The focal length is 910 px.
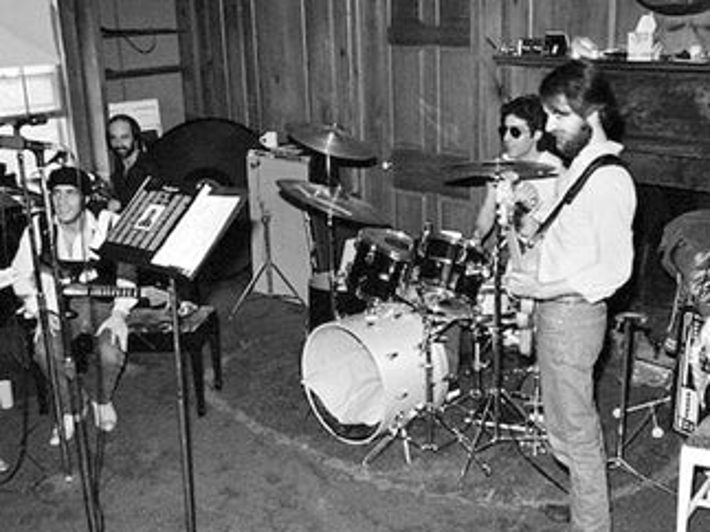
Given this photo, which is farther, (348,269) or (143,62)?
(143,62)

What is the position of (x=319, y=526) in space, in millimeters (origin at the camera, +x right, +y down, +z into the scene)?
(-159, 1174, 3991)

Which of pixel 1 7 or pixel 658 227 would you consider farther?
pixel 1 7

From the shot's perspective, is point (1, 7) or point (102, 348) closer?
point (102, 348)

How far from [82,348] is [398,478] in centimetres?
186

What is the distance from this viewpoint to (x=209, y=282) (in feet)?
24.9

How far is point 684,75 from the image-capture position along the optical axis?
4.87 metres

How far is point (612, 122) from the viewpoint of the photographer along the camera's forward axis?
3258 millimetres

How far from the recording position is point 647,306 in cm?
556

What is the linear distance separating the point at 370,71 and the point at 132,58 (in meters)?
2.54

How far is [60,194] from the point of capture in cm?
463

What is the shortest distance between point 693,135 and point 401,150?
252 cm

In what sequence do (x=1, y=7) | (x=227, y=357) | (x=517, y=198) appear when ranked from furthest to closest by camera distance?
(x=1, y=7) > (x=227, y=357) > (x=517, y=198)

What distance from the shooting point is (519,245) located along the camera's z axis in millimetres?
3920

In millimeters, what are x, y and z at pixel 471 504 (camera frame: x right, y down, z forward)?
(539, 1107, 4122)

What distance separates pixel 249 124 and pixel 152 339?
369 cm

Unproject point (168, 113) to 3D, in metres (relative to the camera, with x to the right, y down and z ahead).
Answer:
(-1.76, -1.41, 8.80)

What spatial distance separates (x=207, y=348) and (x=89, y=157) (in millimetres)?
3040

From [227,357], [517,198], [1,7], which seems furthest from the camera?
[1,7]

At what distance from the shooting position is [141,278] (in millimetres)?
5339

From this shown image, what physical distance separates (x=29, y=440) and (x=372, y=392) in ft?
6.31

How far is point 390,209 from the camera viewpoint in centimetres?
716

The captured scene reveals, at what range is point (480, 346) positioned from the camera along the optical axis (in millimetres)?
4862
